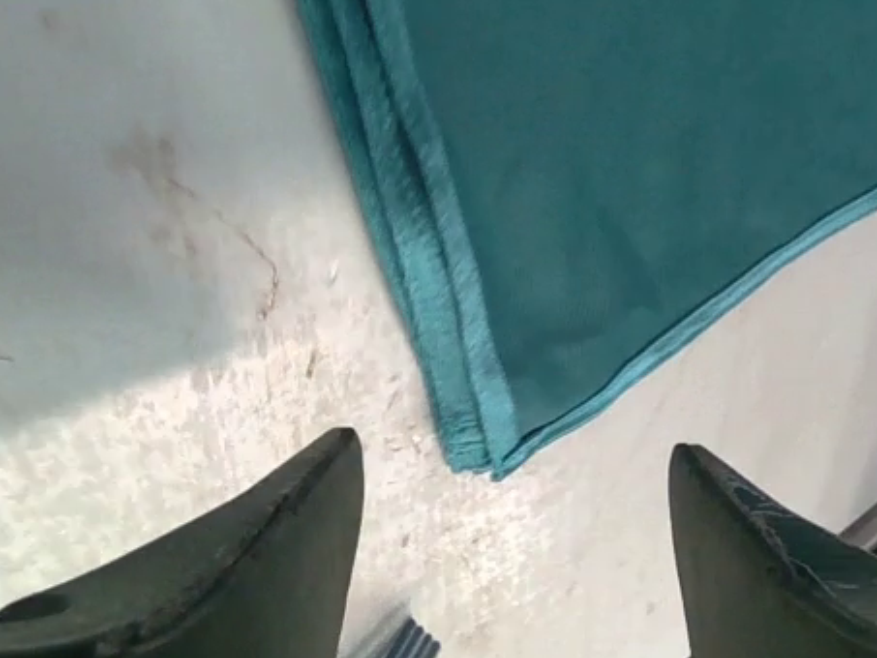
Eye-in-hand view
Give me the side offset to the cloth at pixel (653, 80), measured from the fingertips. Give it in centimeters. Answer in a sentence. In the left-right direction, the cloth at pixel (653, 80) is displaced from the claw by 3.3 centimeters to the right.
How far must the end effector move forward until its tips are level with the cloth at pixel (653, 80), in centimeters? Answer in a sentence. To be level with the cloth at pixel (653, 80), the gripper must still advance 9.6 centimeters.
